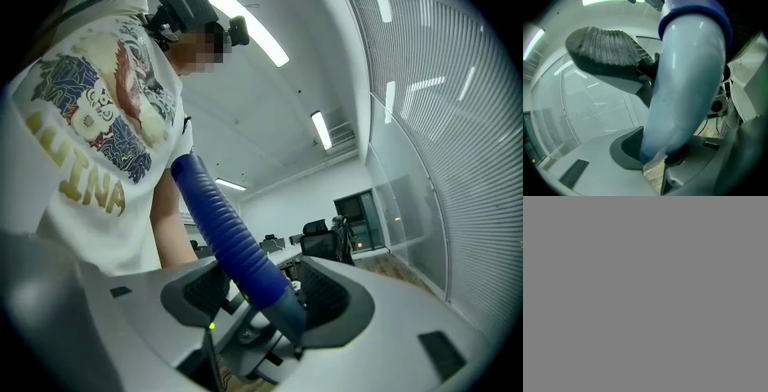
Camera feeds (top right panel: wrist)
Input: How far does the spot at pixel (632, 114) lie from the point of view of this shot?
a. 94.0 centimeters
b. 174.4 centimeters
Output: a.
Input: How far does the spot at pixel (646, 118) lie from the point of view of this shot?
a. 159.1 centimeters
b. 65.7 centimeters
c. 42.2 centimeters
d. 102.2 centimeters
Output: d.
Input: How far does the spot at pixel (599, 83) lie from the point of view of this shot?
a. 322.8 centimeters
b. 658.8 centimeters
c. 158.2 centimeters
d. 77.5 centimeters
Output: d.
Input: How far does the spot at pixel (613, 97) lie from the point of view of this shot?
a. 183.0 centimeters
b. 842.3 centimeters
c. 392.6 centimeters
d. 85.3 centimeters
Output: d.
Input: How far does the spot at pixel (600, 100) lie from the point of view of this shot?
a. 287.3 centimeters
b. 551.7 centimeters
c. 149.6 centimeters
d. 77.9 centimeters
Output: d.
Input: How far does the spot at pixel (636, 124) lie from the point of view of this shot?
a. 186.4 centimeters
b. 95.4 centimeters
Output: b.
